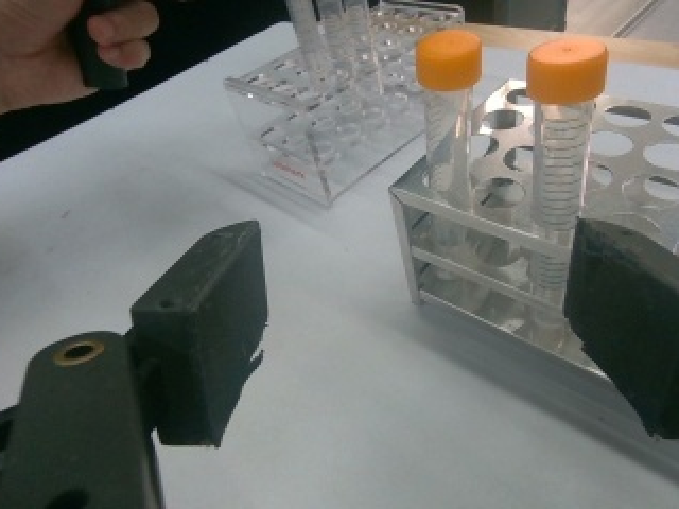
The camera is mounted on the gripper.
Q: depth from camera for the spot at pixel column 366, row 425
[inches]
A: 7.6 inches
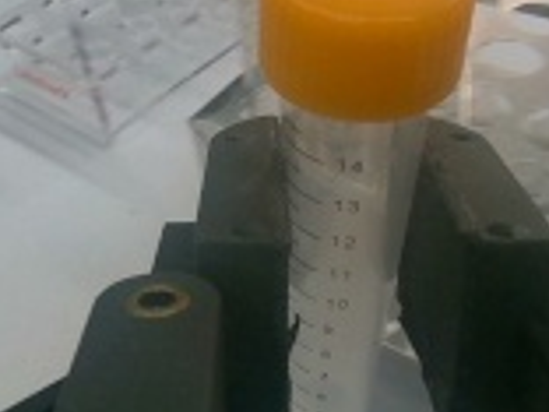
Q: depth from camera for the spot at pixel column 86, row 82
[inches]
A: 11.7 inches
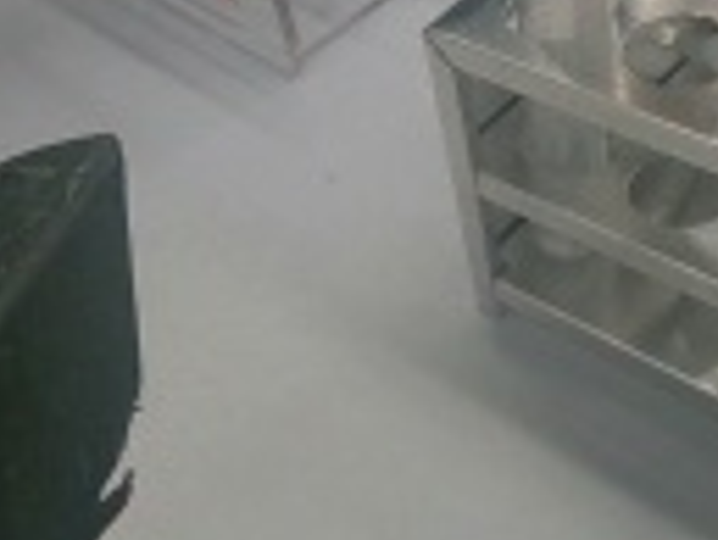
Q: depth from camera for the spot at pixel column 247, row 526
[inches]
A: 9.1 inches
